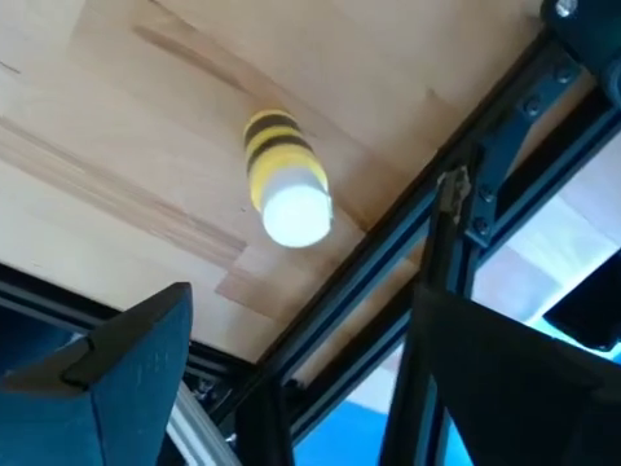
Question: where's the white cap from the tool tip, lateral vertical and depth
(in inches)
Answer: left 0.0 inches; up 0.5 inches; forward 2.1 inches

Question: fingers -> the yellow paint bottle: lateral, vertical, depth? (in inches)
Answer: left 0.1 inches; up 0.7 inches; forward 2.4 inches

